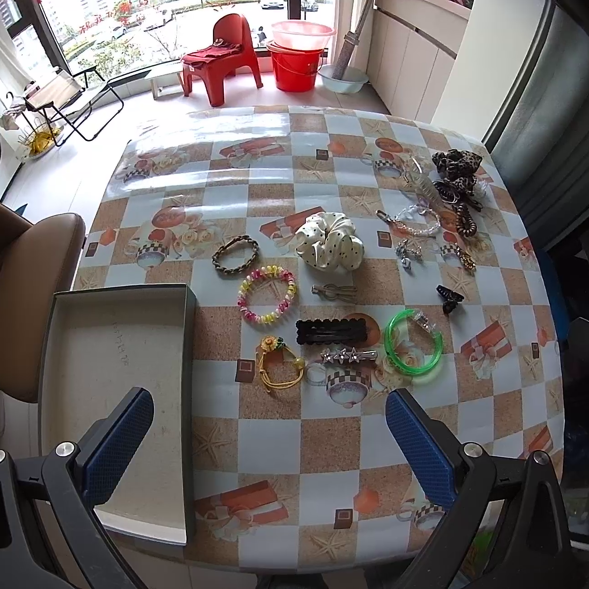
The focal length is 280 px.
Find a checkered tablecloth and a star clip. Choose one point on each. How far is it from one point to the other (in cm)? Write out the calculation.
Checkered tablecloth: at (311, 444), depth ~ 27.5 cm
Star clip: at (350, 356), depth ~ 29.7 cm
Difference in the image plane ~ 10.3 cm
Depth difference = 29.7 - 27.5 = 2.2 cm
Distance = sqrt(difference in the image plane**2 + depth difference**2) = sqrt(10.3**2 + 2.2**2) = 10.5 cm
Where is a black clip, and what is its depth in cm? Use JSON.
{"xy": [331, 332], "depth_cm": 31.0}
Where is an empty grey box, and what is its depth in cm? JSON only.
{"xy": [116, 363], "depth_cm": 30.5}
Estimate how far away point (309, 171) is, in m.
0.396
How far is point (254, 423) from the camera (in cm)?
28.5
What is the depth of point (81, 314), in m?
0.329
